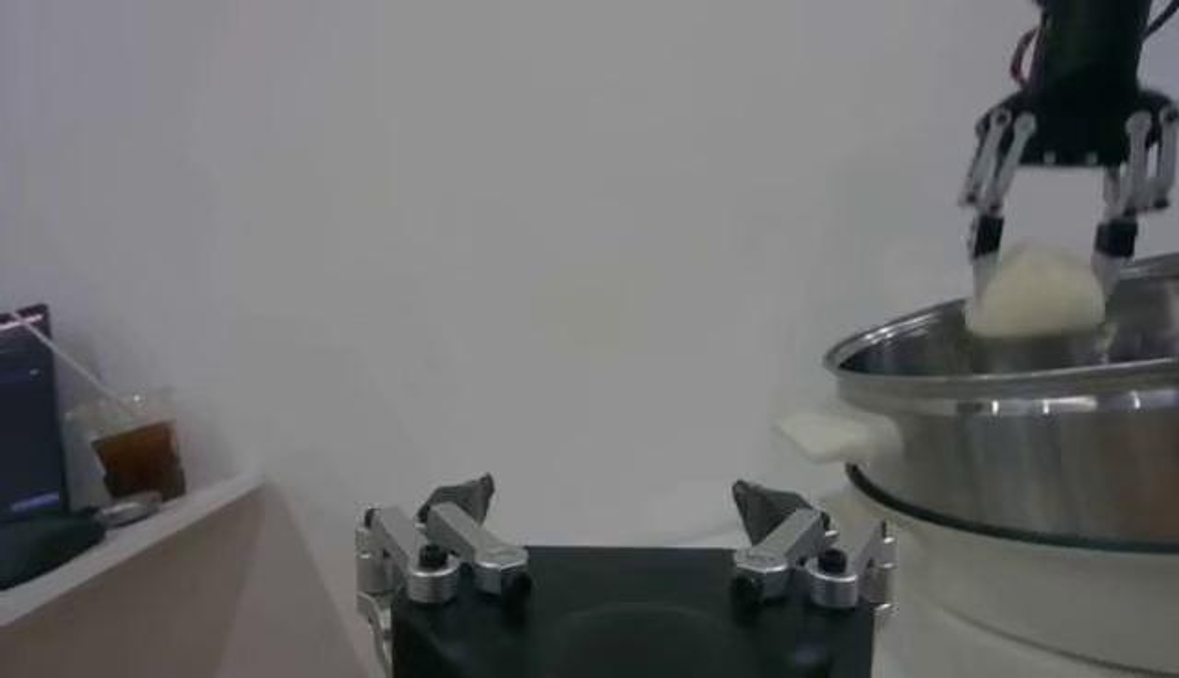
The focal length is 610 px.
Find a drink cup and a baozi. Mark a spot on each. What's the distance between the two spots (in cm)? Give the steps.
Drink cup: at (139, 452), depth ≈ 64.6 cm
Baozi: at (1036, 293), depth ≈ 34.8 cm
Difference in the image plane ≈ 76.0 cm
Depth difference = 64.6 − 34.8 = 29.8 cm
Total distance = √(difference in the image plane² + depth difference²) = √(76.0² + 29.8²) = 81.6 cm
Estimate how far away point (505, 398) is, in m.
0.691
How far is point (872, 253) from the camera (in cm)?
64.7
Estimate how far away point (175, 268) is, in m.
0.692
